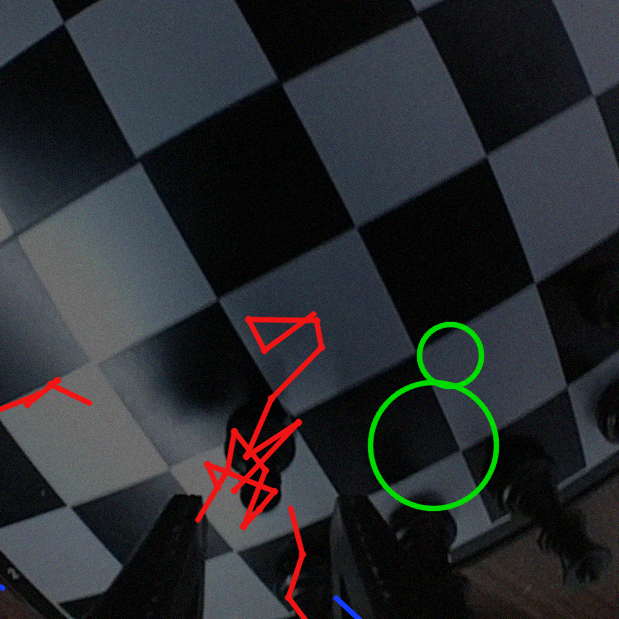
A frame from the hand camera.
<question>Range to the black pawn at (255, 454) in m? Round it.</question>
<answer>0.10 metres</answer>
